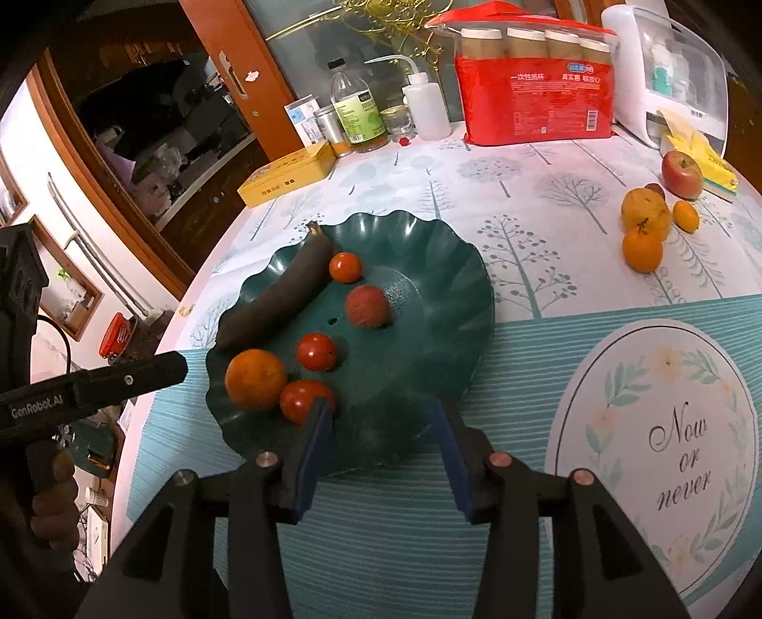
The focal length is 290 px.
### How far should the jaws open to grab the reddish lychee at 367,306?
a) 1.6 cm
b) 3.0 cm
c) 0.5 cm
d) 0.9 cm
b) 3.0 cm

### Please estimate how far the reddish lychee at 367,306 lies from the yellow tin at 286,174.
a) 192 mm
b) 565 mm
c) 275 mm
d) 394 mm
d) 394 mm

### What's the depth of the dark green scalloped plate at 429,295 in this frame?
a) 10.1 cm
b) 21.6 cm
b) 21.6 cm

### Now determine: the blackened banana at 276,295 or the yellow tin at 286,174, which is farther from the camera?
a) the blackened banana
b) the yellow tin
b) the yellow tin

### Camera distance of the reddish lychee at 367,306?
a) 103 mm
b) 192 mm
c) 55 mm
b) 192 mm

